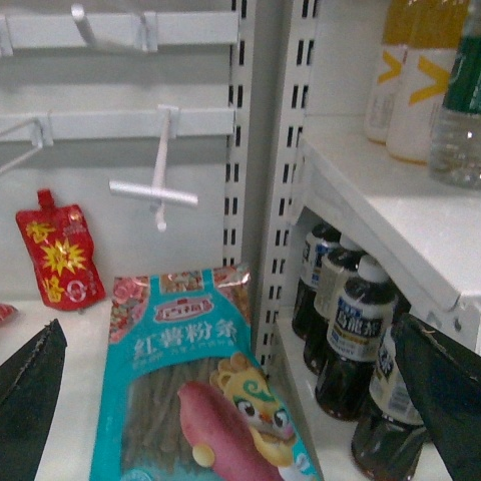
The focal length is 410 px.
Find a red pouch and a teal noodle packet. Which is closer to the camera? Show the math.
Red pouch: at (59, 257), depth: about 55.5 cm
Teal noodle packet: at (192, 402), depth: about 38.5 cm
Compare the depths: 38.5 < 55.5
Answer: teal noodle packet
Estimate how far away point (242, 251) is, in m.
0.62
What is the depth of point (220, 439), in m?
0.35
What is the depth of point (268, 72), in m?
0.50
